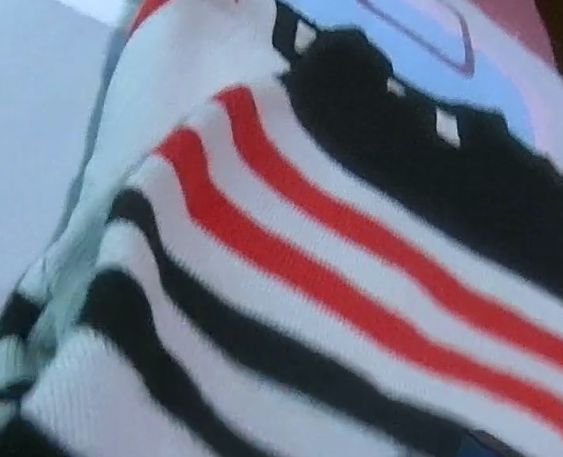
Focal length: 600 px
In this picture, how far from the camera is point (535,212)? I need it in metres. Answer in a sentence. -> The distance from the camera to point (535,212) is 0.313 m.
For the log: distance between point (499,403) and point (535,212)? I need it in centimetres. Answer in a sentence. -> Going straight from point (499,403) to point (535,212) covers 15.8 cm.
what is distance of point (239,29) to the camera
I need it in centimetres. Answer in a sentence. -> Relative to the camera, point (239,29) sits at a depth of 23.8 cm.
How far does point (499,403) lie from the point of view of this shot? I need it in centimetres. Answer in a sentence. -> Relative to the camera, point (499,403) sits at a depth of 18.9 cm.
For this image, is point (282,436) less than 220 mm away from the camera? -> Yes.
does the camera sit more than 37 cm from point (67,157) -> No.
